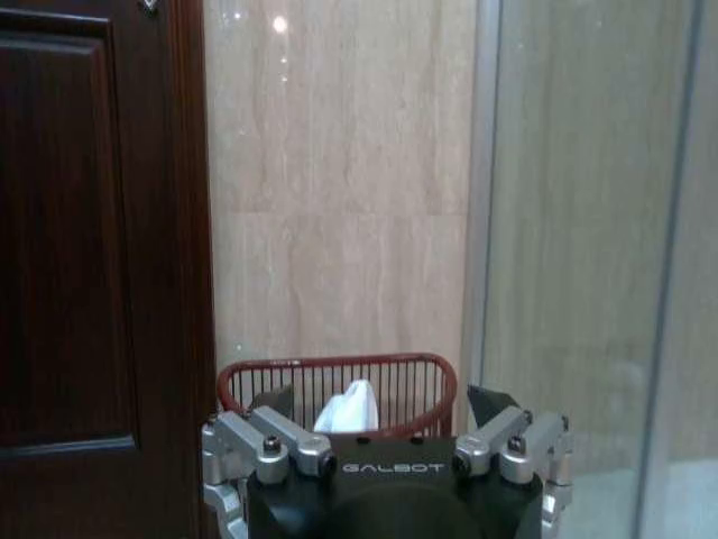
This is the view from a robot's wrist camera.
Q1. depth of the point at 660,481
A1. 0.38 m

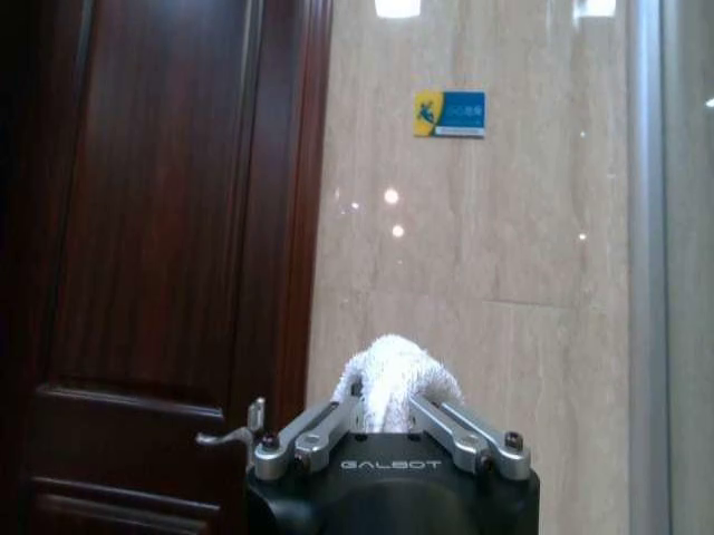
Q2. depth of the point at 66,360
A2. 0.78 m

